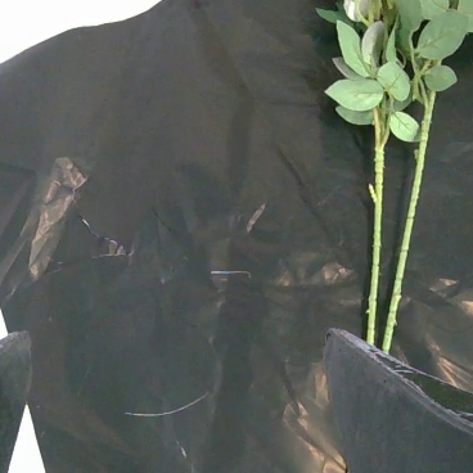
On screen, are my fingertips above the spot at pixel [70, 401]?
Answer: yes
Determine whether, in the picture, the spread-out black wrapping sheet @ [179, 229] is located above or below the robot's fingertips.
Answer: above
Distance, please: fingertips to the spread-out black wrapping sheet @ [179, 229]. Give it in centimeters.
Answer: 25.4 centimetres
